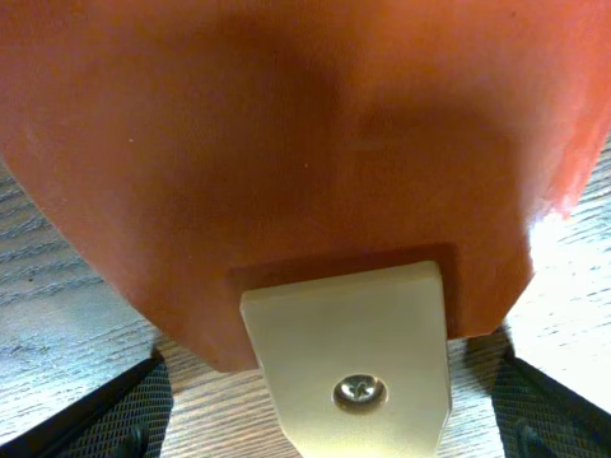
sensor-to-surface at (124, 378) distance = 82 mm
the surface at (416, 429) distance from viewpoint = 85 mm
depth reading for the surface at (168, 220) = 80 mm
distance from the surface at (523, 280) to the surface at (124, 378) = 82 mm
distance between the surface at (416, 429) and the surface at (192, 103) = 77 mm
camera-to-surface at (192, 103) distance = 70 mm
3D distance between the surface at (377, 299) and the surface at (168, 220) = 42 mm
